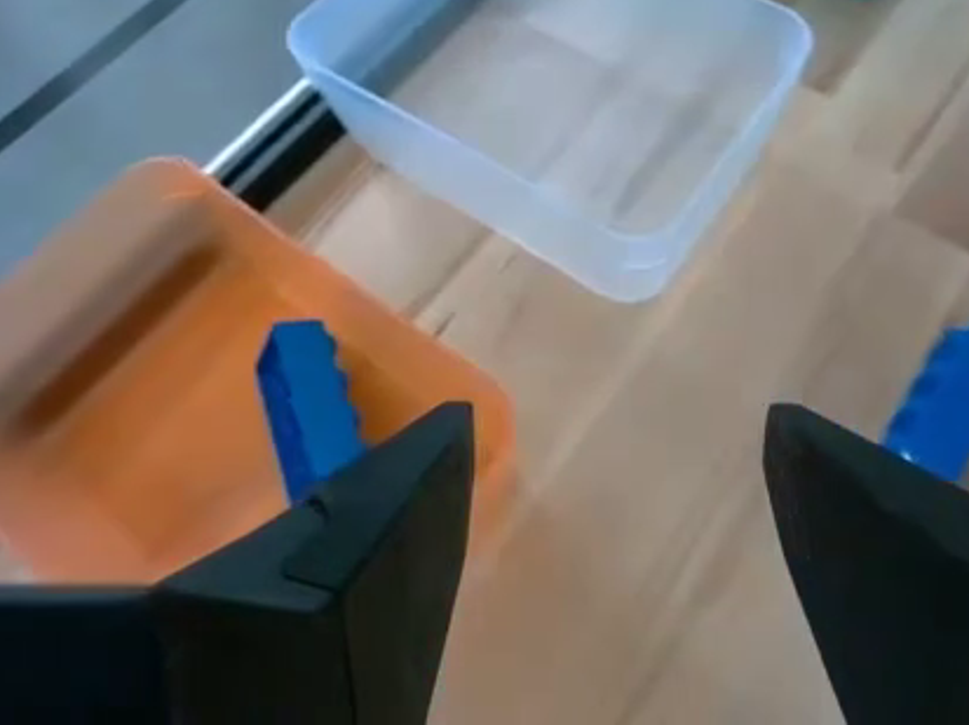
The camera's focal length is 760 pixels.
With respect to the gripper, is the translucent orange bin seen at (x=116, y=371) located on the left or on the right? Reply in plain English.
Left, as far as I can tell.

After a 46 cm push forward along its pointing axis, is the end effector still shy of the translucent orange bin seen at (x=116, y=371)? (Y/N)
N

